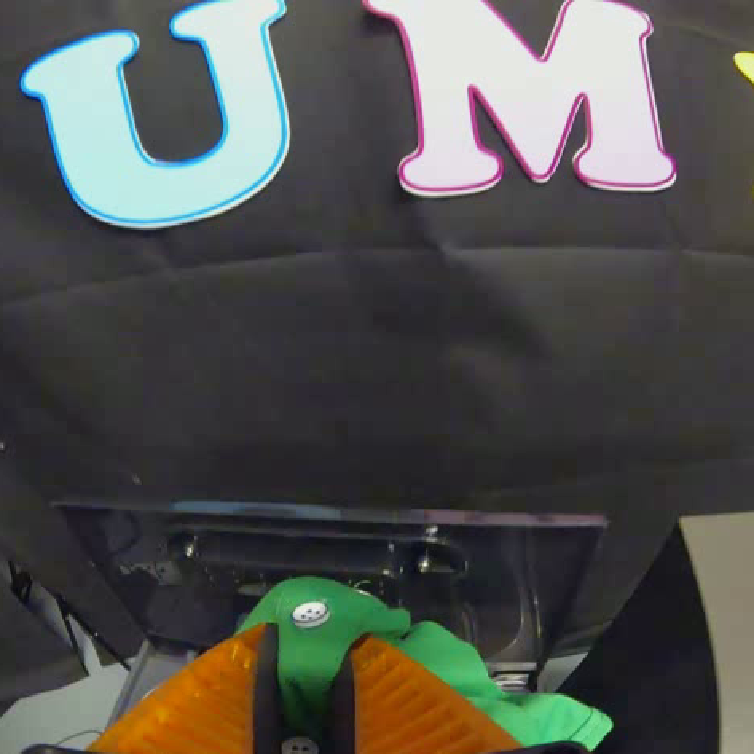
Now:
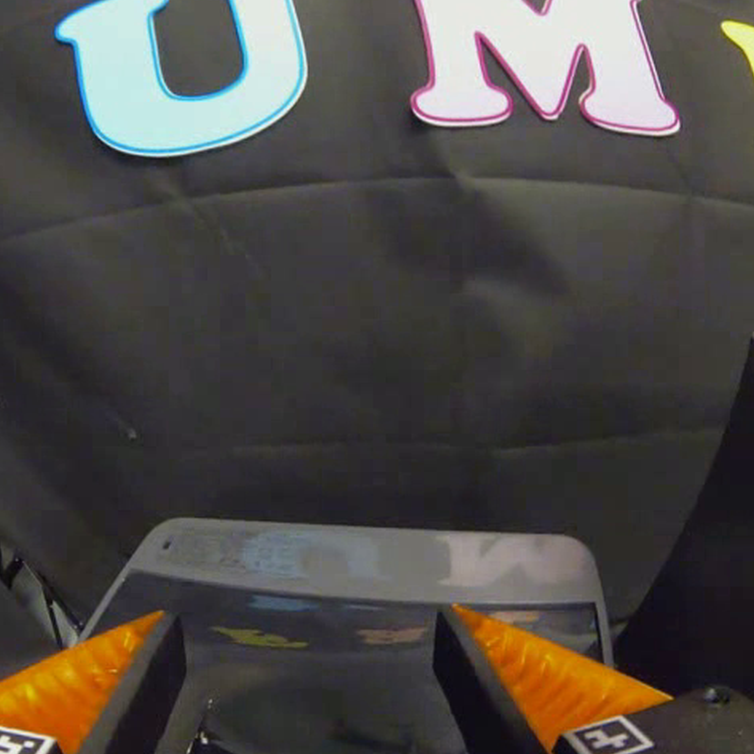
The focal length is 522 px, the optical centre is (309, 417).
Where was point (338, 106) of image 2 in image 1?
[323, 169]
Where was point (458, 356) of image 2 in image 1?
[440, 414]
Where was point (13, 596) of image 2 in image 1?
[28, 610]
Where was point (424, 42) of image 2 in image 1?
[414, 99]
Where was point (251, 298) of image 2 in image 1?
[242, 365]
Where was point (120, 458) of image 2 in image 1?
[126, 500]
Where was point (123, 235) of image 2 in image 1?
[113, 304]
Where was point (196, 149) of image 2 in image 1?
[179, 220]
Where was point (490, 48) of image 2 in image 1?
[483, 104]
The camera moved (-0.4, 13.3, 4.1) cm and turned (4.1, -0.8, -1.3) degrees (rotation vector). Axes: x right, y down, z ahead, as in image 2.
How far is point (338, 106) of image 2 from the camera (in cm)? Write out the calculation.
Same point in image 1: (323, 169)
Lens distortion: too large to triangulate
Estimated depth ~ 48.2 cm
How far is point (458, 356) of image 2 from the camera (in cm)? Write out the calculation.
Same point in image 1: (440, 414)
Lens distortion: too large to triangulate
Estimated depth ~ 61.8 cm
